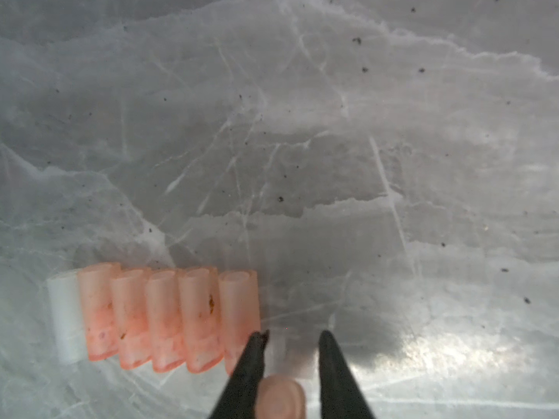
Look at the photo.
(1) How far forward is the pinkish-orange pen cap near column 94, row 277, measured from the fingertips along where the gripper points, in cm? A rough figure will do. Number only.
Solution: 2
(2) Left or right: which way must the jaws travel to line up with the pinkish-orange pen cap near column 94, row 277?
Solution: left
